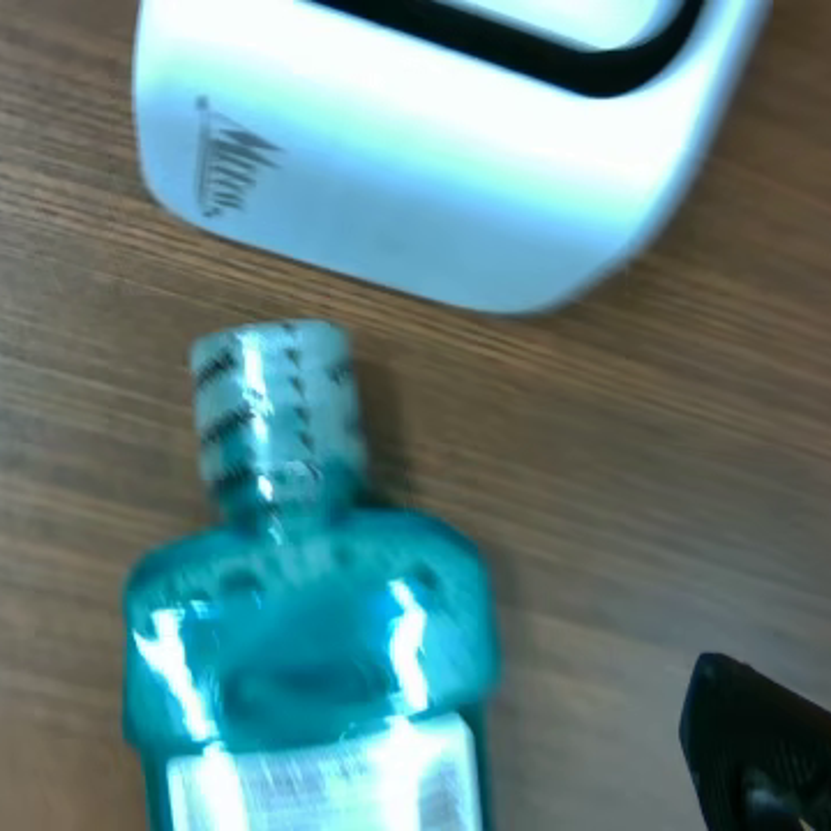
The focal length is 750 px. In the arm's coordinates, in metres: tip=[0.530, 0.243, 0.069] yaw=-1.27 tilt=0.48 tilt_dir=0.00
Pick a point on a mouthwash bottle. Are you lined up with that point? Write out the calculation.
Mouthwash bottle: pixel (312, 647)
Where the gripper would land: (288, 613)
Gap right in the picture ≈ 0.004 m
Gap up in the picture ≈ -0.007 m
Picture right, in the arm's axes = (cos(yaw), sin(yaw)) = (cos(-1.27), sin(-1.27)) = (0.296, -0.955)
Picture up, in the arm's axes = (-sin(yaw), cos(yaw)) = (0.955, 0.296)
Move = gap right × picture right + gap up × picture up = 0.004 × (0.296, -0.955) + (-0.007) × (0.955, 0.296) = (-0.006, -0.006) m
New position = tip + move = (0.530, 0.243) + (-0.006, -0.006) = (0.524, 0.237) m
Length of the move = √((-0.006)² + (-0.006)²) = 0.008 m
Lined up (within 0.02 m)? 0.008 < 0.02, so yes
